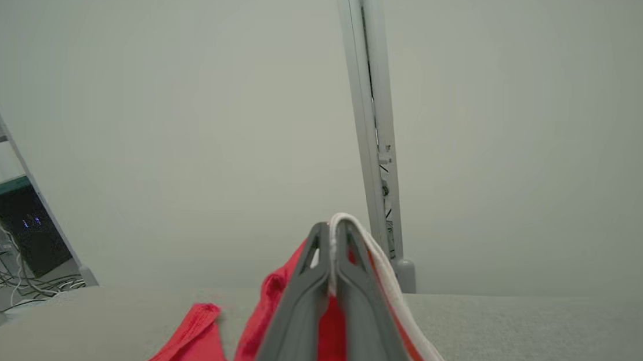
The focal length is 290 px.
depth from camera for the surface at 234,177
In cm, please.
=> 67.0
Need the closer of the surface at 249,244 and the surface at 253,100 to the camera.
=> surface at 253,100
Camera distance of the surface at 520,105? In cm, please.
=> 47.5
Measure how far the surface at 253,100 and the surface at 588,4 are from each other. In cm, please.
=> 56.8
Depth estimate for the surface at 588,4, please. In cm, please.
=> 40.7
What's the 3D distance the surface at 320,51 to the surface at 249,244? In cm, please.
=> 47.4
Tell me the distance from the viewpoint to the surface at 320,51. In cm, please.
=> 53.3
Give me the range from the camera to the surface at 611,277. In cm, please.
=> 50.9
